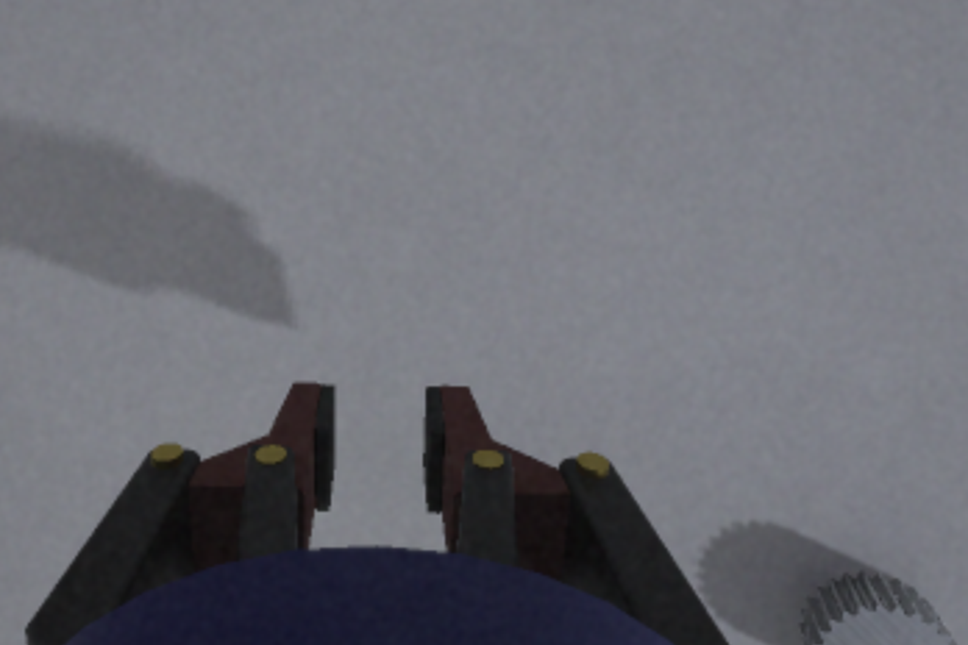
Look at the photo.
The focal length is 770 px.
To face the gear head-on, the hand should translate 8.7 cm to the right and 3.2 cm down.
To face the point at (385, 90) head-on, the hand should translate 0.1 cm to the right and 5.5 cm up.
Counting only the direction the gripper points, the point at (385, 90) is ahead of the jaw tips by 4.5 cm.
The picture puts the gear at a depth of 13.6 cm.
